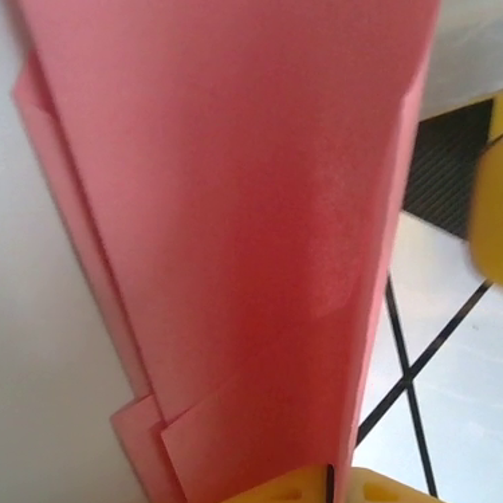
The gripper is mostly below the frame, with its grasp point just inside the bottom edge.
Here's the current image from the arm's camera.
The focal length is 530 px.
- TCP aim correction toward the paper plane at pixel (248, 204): left by 0.5 inches / up by 1.9 inches
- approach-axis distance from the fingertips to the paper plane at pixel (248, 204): 0.5 inches
